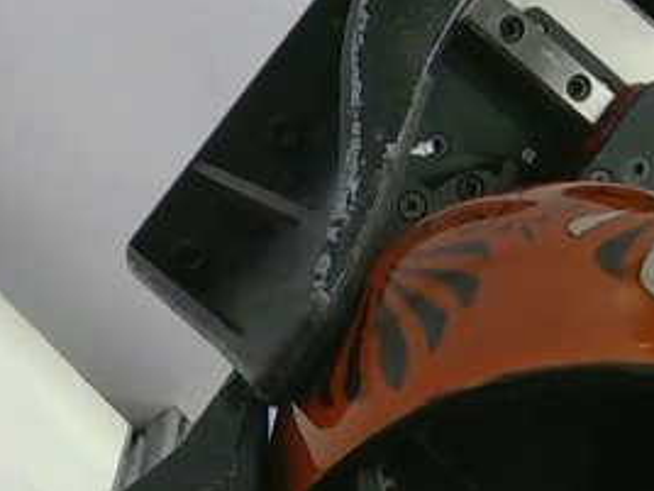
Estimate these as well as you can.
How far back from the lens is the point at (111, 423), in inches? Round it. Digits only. 29
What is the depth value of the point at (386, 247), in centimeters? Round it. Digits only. 13
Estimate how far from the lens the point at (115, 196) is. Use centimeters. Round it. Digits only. 74
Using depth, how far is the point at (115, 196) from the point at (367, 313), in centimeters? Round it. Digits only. 65
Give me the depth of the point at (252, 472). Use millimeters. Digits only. 104
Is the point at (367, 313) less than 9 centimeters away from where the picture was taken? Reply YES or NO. NO
